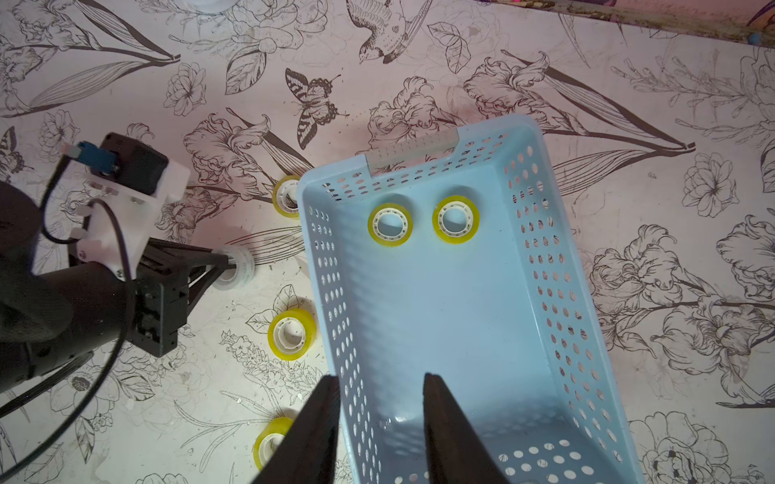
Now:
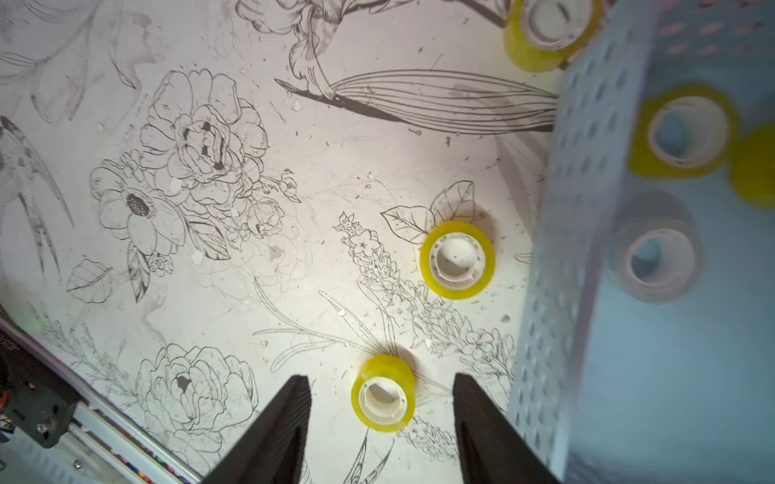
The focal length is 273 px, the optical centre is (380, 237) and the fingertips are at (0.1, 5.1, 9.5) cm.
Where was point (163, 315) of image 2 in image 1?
[109, 464]
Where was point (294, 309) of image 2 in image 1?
[206, 413]
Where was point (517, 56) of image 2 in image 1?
[286, 215]
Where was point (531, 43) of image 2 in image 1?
[284, 210]
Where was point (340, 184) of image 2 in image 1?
[217, 315]
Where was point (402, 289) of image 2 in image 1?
[272, 366]
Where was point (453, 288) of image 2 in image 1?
[294, 352]
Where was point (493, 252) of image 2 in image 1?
[314, 320]
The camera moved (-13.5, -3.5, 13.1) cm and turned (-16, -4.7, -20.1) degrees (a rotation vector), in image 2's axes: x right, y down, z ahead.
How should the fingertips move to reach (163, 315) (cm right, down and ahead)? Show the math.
In image 1: (109, 464)
Lens distortion: small, but non-square pixels can throw off triangulation
Depth by eye ≈ 24.5 cm
Right of the camera ≈ -19.5 cm
Down from the camera ≈ 6.5 cm
From the fingertips = (right, down, depth) - fingertips = (-19.5, 6.5, 24.5) - (0.1, 5.1, 9.5) = (-19.6, 1.4, 15.0) cm
Would the fingertips close on that exact spot? no
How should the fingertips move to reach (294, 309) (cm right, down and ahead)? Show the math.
In image 1: (206, 413)
Lens distortion: small
With the camera's turn undone = (206, 413) rotated by (16, 4.7, 20.1) degrees = (220, 261)
Shift in x = 220 - 294 = -74 px
Pixels from centre = 220 - 380 = -160 px
Depth = (focal length * move right - pixels from centre * move ahead) / shift = (273 * (-13.5) - (-160) * 13.1) / (-74) = (-3685.5 - (-2096)) / (-74) = -1589.5 / (-74) = 21.5 cm
Right of the camera ≈ -6.8 cm
Down from the camera ≈ 5.3 cm
From the fingertips = (right, down, depth) - fingertips = (-6.8, 5.3, 21.5) - (0.1, 5.1, 9.5) = (-6.9, 0.2, 12.0) cm
Would the fingertips close on that exact spot? no
